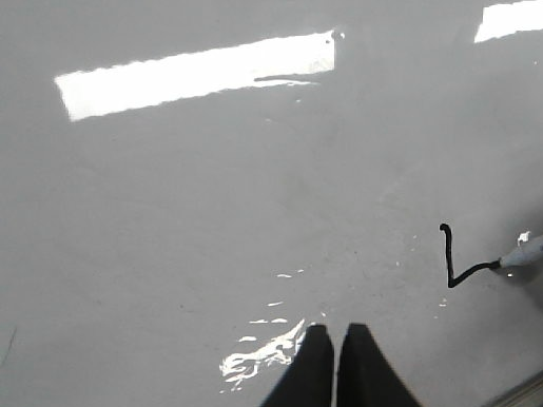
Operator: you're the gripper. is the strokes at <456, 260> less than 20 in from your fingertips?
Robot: Yes
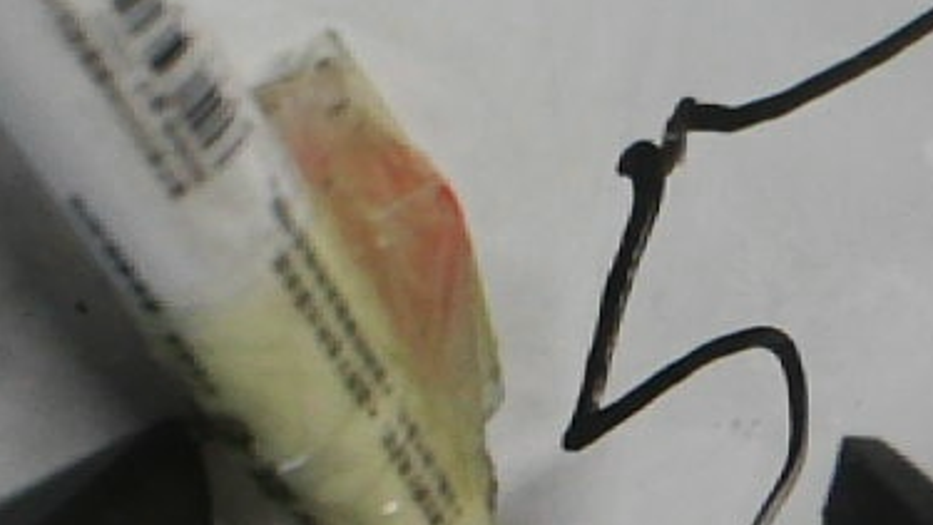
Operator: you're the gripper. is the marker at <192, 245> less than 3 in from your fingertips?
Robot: Yes
